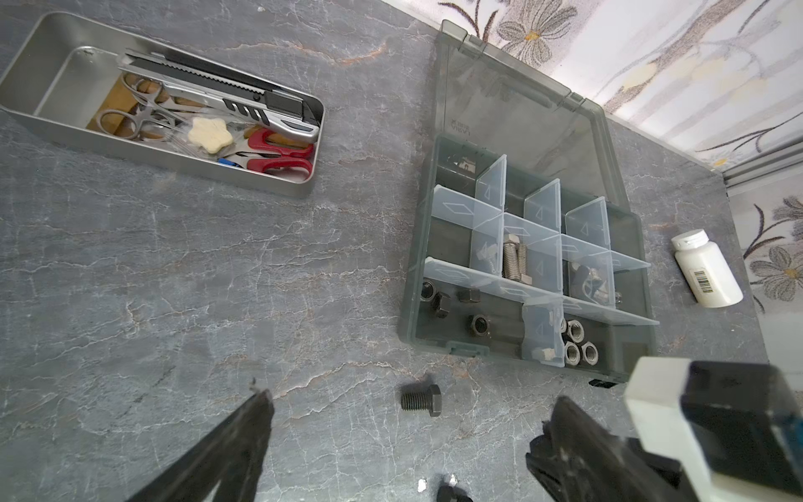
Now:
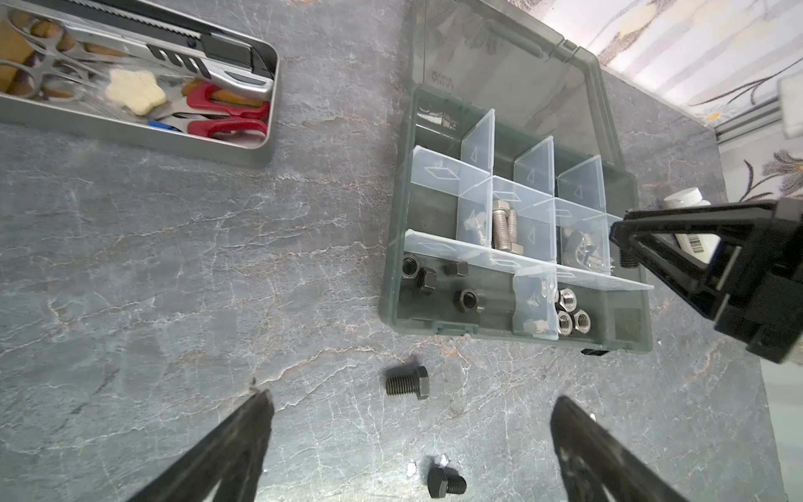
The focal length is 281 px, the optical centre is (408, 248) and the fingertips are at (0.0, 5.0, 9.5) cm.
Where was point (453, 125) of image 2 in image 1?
[469, 165]
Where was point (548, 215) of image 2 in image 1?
[555, 249]
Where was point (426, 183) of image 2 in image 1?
[444, 216]
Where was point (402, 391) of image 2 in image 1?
[415, 407]
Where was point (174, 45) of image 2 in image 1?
[243, 99]
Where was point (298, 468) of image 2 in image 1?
[318, 472]
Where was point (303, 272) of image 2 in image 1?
[333, 290]
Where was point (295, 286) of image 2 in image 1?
[325, 302]
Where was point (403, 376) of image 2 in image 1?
[417, 393]
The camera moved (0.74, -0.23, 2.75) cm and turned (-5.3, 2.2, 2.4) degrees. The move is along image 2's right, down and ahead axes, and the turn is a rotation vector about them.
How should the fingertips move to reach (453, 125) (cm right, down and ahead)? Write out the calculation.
Match in image 1: (469, 165)
Lens distortion: small, but non-square pixels can throw off triangulation
Depth by eye ≈ 28.1 cm
Right of the camera ≈ 4.6 cm
Down from the camera ≈ -11.5 cm
From the fingertips = (right, down, depth) - fingertips = (4.6, -11.5, 28.1) - (0.0, 5.0, 9.5) = (4.6, -16.5, 18.6) cm
Would closing now pinch that exact spot? no
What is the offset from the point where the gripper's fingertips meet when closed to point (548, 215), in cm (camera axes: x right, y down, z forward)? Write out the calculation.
Match in image 1: (555, 249)
Lens distortion: small
With the camera's turn undone = (555, 249) rotated by (5.3, -2.2, -2.4) degrees = (542, 217)
Shift in x = 542 - 548 = -6 px, too small to triangulate
Depth by eye ≈ 26.4 cm
Right of the camera ≈ 13.2 cm
Down from the camera ≈ -2.9 cm
From the fingertips = (right, down, depth) - fingertips = (13.2, -2.9, 26.4) - (0.0, 5.0, 9.5) = (13.2, -7.9, 16.9) cm
Would closing now pinch that exact spot? no
